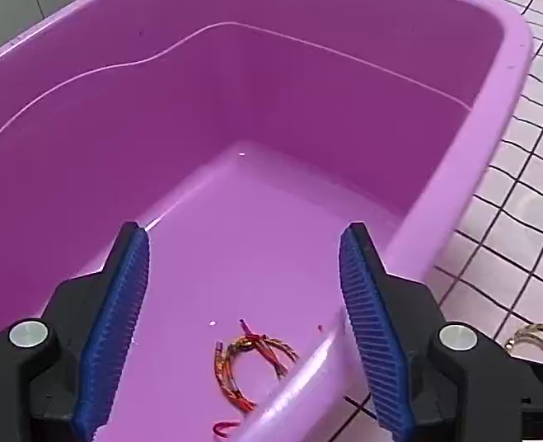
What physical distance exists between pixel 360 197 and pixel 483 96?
202mm

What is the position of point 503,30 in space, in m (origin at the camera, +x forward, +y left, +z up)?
(0.220, -0.117, 0.089)

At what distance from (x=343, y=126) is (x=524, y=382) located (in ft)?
0.966

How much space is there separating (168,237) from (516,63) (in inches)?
10.99

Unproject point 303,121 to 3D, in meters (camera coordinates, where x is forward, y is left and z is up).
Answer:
(0.381, -0.025, 0.075)

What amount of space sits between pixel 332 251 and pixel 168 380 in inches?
5.82

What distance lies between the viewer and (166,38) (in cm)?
33.5

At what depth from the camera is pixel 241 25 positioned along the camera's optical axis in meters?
0.355

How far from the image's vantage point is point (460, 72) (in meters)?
0.268

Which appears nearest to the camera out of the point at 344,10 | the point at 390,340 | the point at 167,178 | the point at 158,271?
the point at 390,340

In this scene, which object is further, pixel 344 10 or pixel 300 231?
pixel 300 231

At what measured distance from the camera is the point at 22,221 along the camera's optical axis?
0.307m

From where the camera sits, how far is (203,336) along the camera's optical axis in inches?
13.31

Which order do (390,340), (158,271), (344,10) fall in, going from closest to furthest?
(390,340)
(344,10)
(158,271)

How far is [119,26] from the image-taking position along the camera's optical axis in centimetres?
30.1

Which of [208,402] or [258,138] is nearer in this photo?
[208,402]

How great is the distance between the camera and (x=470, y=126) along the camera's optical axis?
180 millimetres

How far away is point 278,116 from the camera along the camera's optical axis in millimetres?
394

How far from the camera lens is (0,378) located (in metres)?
0.075

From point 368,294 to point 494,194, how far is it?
0.326 metres

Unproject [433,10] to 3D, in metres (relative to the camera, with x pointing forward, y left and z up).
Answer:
(0.255, -0.093, 0.114)

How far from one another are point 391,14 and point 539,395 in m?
0.250

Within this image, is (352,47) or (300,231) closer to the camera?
(352,47)
